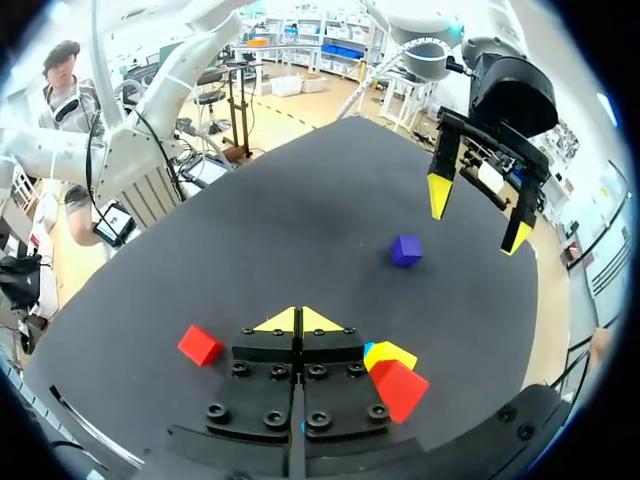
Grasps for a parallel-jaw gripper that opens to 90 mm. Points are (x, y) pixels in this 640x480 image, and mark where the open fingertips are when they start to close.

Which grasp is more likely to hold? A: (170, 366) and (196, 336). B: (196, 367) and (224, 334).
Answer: B

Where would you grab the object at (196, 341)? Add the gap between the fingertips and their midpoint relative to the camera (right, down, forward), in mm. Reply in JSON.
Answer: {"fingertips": [[182, 328], [229, 366]], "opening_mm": 65, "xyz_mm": [-105, 117, 175]}

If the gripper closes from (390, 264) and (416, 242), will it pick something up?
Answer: Yes

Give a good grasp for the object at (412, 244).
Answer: [[395, 228], [415, 280]]

